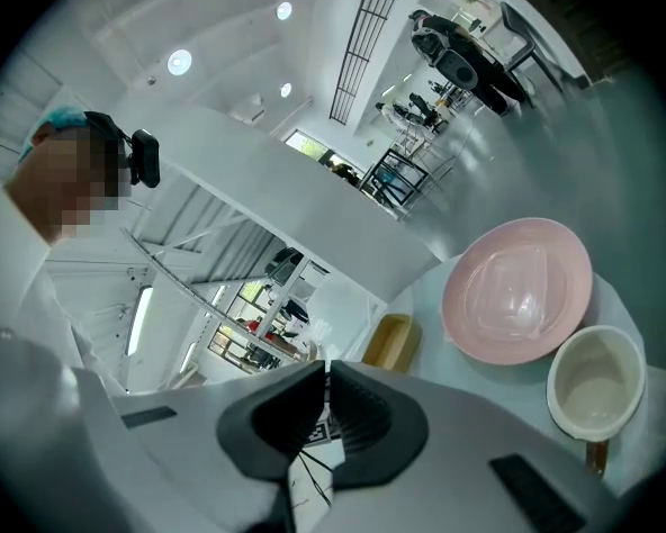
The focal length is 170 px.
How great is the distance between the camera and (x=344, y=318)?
1070mm

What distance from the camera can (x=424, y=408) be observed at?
1.89 inches

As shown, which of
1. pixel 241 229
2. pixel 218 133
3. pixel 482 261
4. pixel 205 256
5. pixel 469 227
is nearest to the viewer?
pixel 482 261

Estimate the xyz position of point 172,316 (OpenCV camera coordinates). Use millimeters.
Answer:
(-3364, 1026, 2649)

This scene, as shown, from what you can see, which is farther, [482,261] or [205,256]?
[205,256]

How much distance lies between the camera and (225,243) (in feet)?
2.778

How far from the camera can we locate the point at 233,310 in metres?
4.047

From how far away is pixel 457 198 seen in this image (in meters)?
1.566

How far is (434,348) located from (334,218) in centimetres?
41.5

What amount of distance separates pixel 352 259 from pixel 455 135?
3677 mm

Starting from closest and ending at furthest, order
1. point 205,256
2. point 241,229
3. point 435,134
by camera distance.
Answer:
point 205,256 < point 241,229 < point 435,134

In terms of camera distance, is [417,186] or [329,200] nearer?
[329,200]

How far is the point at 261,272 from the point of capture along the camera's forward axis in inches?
75.41

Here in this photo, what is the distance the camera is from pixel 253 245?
1.280m

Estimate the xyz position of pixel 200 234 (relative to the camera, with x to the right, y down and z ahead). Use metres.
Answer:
(-0.595, -0.151, 0.643)

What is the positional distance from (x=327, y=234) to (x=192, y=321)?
4.483 metres

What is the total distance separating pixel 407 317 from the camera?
0.363 meters

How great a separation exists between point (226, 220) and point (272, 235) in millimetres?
916

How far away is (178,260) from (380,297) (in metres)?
3.100

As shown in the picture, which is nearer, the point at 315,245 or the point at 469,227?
the point at 315,245

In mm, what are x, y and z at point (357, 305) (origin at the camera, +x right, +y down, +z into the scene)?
(150, 239, 1024)

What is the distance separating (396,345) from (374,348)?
5.5 centimetres

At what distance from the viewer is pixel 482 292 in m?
0.251
